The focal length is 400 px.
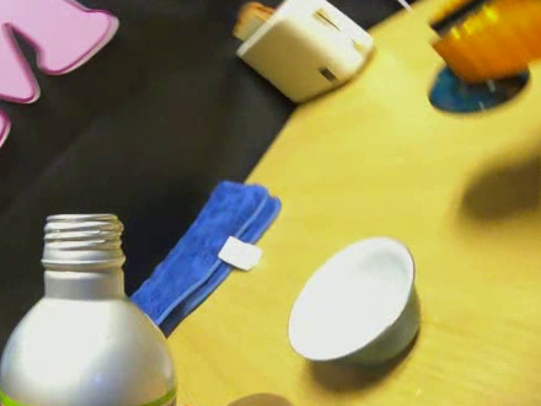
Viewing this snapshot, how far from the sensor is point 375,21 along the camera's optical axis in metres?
0.85

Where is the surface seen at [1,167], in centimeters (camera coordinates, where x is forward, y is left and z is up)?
(42.3, 34.3, 6.0)

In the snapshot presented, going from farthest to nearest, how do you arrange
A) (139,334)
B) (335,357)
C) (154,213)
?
(154,213) > (335,357) > (139,334)

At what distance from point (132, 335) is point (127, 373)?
0.046 feet

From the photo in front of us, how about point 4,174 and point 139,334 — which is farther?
point 4,174

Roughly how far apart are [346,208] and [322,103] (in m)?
0.37

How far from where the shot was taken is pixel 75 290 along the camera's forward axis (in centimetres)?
10.4

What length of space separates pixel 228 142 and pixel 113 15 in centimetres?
31.3

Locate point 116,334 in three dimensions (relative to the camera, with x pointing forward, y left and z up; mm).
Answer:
(103, 43, -44)

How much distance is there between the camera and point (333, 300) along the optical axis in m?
0.25

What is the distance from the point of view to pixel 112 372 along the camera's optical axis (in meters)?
0.10

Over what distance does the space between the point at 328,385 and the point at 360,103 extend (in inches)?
19.40

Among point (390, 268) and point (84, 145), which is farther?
point (84, 145)

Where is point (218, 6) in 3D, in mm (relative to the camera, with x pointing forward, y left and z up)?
(703, 60, 440)

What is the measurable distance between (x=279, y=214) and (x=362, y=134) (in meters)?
0.17

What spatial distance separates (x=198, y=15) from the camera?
0.67 m

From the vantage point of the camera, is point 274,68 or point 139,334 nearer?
point 139,334

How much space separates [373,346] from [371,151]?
32.0 centimetres

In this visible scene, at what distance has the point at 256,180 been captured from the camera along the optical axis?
0.67m

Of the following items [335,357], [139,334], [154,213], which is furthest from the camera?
[154,213]

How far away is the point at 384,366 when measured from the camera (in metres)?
0.23

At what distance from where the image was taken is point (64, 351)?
92mm

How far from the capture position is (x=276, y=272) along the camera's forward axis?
426 mm
